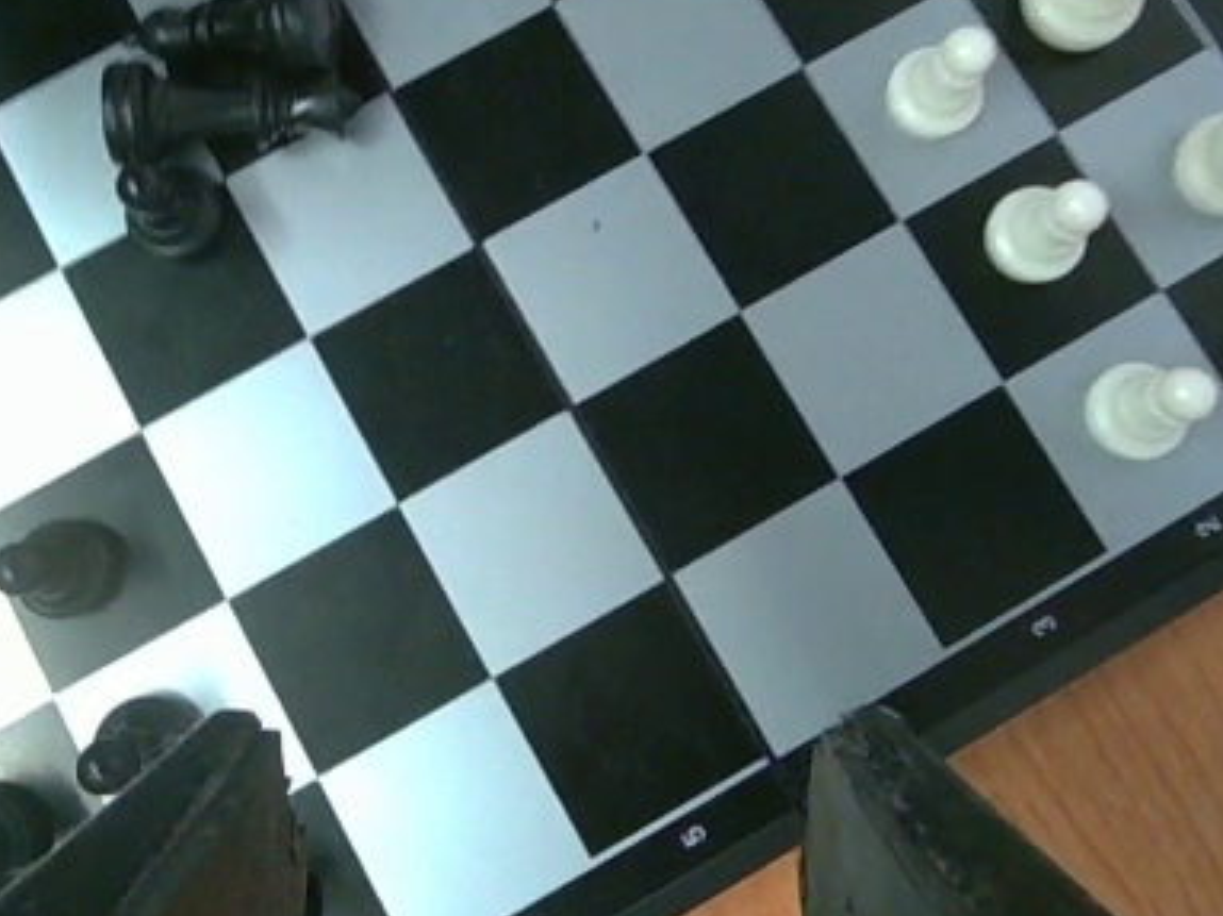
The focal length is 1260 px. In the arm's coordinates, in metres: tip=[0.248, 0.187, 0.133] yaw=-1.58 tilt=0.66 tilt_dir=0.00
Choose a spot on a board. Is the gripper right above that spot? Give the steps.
Board: pixel (595, 429)
Going straight down, the gripper lands at: (556, 688)
Error right in the picture ≈ 0.007 m
Error up in the picture ≈ 0.041 m
Picture right, in the arm's axes = (cos(yaw), sin(yaw)) = (cos(-1.58), sin(-1.58)) = (-0.009, -1.000)
Picture up, in the arm's axes = (-sin(yaw), cos(yaw)) = (1.000, -0.009)
Move = error right × picture right + error up × picture up = 0.007 × (-0.009, -1.000) + 0.041 × (1.000, -0.009) = (0.041, -0.007) m
Goal = tip + move = (0.248, 0.187) + (0.041, -0.007) = (0.289, 0.180) m
Distance to move = √(0.041² + (-0.007)²) = 0.042 m
Lined up (within 0.02 m)? 0.042 ≥ 0.02, so no
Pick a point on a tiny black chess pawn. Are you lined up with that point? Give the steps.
Tiny black chess pawn: pixel (65, 572)
Going straight down, the gripper lands at: (556, 688)
Error right in the picture ≈ -0.076 m
Error up in the picture ≈ 0.016 m
Picture right, in the arm's axes = (cos(yaw), sin(yaw)) = (cos(-1.58), sin(-1.58)) = (-0.009, -1.000)
Picture up, in the arm's axes = (-sin(yaw), cos(yaw)) = (1.000, -0.009)
Move = error right × picture right + error up × picture up = -0.076 × (-0.009, -1.000) + 0.016 × (1.000, -0.009) = (0.017, 0.076) m
Goal = tip + move = (0.248, 0.187) + (0.017, 0.076) = (0.265, 0.263) m
Distance to move = √(0.017² + 0.076²) = 0.078 m
Lined up (within 0.02 m)? 0.078 ≥ 0.02, so no
